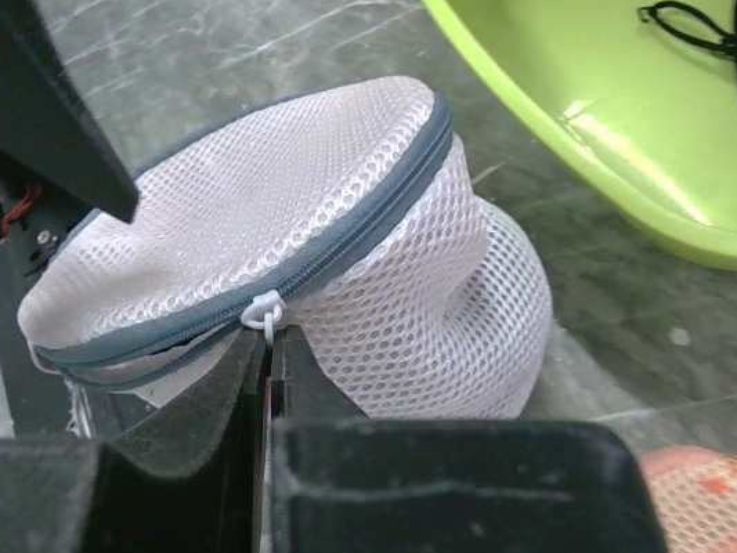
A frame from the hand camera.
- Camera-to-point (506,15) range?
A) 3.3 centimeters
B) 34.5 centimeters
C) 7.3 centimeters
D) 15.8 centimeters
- B
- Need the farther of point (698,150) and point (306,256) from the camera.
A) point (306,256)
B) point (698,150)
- B
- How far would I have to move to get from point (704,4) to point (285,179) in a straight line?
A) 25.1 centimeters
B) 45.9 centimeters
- A
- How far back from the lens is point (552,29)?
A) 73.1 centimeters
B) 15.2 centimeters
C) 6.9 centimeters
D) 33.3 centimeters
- D
